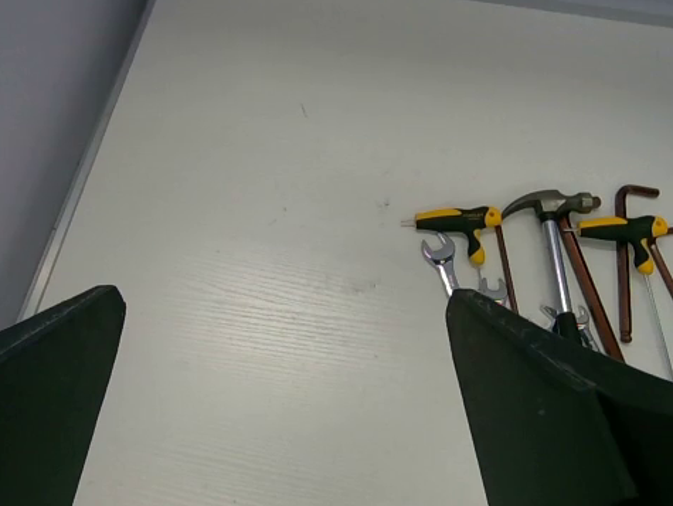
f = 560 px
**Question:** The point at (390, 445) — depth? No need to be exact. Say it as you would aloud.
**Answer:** forty-four centimetres

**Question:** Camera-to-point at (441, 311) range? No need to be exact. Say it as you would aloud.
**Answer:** forty-nine centimetres

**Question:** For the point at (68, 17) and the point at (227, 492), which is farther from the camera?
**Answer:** the point at (68, 17)

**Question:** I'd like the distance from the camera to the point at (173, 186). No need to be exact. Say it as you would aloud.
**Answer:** fifty-two centimetres

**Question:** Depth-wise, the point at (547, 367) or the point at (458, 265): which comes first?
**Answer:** the point at (547, 367)

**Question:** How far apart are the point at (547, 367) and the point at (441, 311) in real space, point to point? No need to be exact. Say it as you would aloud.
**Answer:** forty centimetres

